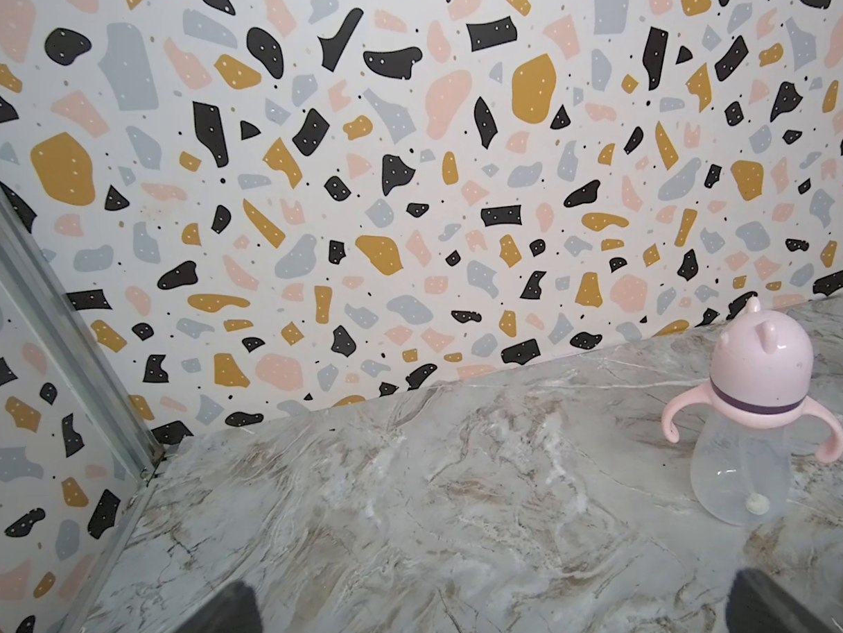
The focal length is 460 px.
Q: How far is the fingertip position from the pink eared cap at 762,359?
A: roughly 31.7 cm
